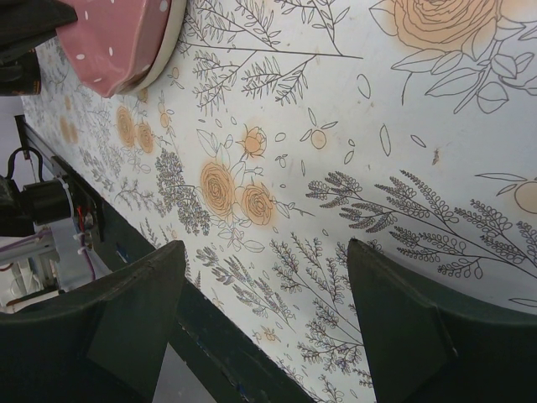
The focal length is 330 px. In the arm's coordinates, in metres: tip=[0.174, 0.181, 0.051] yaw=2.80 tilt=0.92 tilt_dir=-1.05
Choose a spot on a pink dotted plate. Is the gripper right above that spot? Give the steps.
Pink dotted plate: pixel (111, 46)
Going straight down, the gripper lands at: (319, 224)
Error right in the image ≈ -0.186 m
Error up in the image ≈ 0.102 m
Image right, in the arm's axes = (cos(yaw), sin(yaw)) = (cos(2.80), sin(2.80)) = (-0.942, 0.335)
Image up, in the arm's axes = (-sin(yaw), cos(yaw)) = (-0.335, -0.942)
Move = error right × image right + error up × image up = -0.186 × (-0.942, 0.335) + 0.102 × (-0.335, -0.942) = (0.141, -0.158) m
Target = tip + move = (0.174, 0.181) + (0.141, -0.158) = (0.315, 0.023) m
Distance to move = √(0.141² + (-0.158)²) = 0.212 m
Lined up (within 0.02 m)? 0.212 ≥ 0.02, so no
